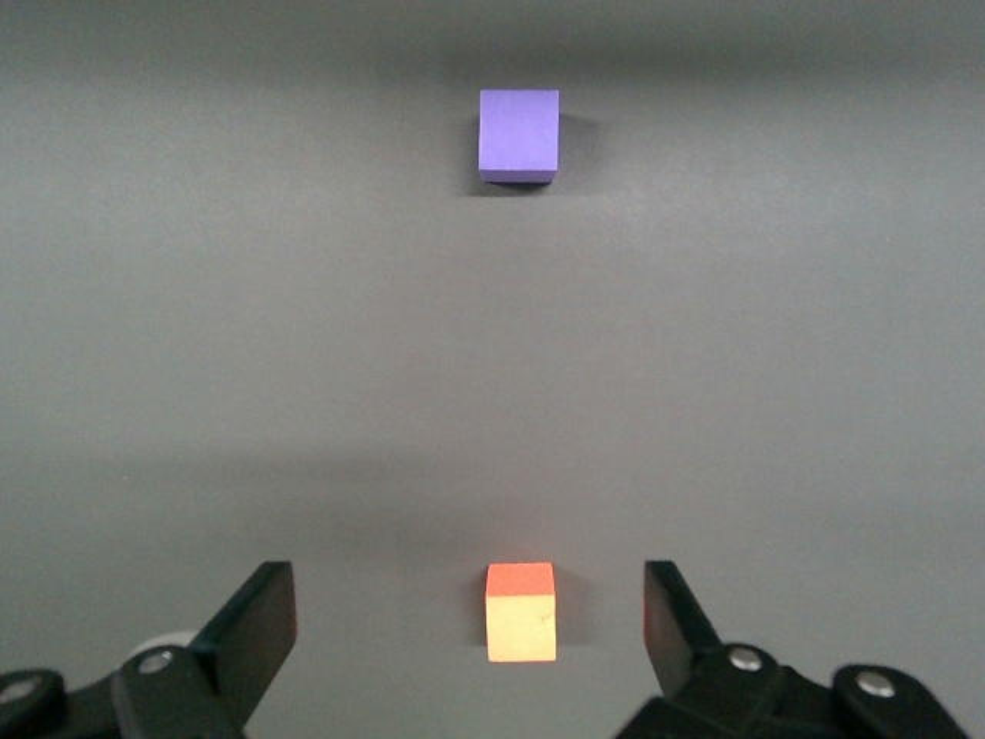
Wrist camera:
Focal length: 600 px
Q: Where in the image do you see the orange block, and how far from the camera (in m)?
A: (519, 611), 0.51 m
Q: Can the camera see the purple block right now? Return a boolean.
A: True
